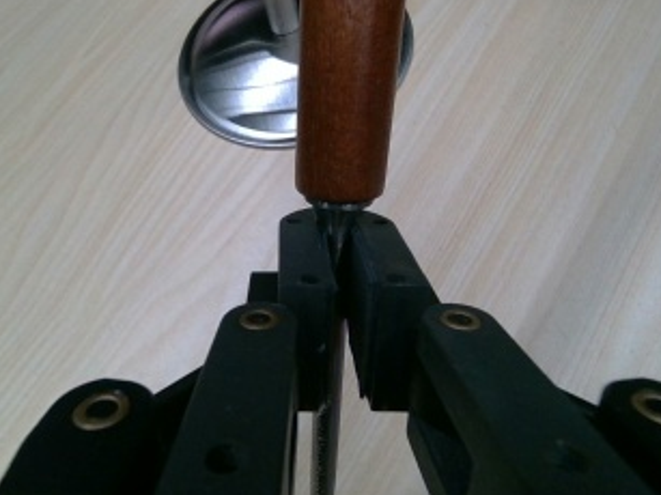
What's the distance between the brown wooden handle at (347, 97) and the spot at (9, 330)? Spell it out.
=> Ten inches
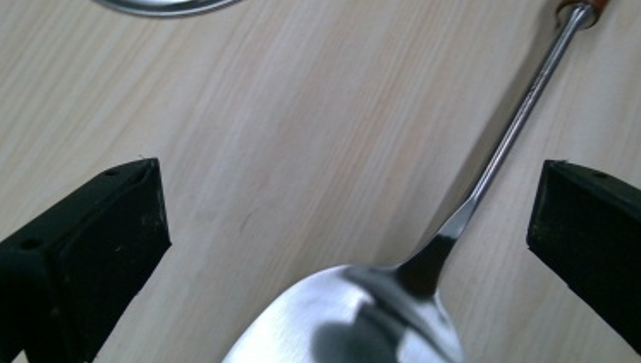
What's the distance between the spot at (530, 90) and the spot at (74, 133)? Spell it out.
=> Eight inches
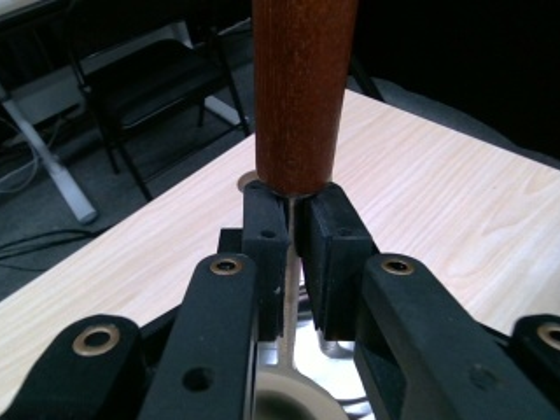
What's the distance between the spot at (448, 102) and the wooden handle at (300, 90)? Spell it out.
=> Fifty-four inches
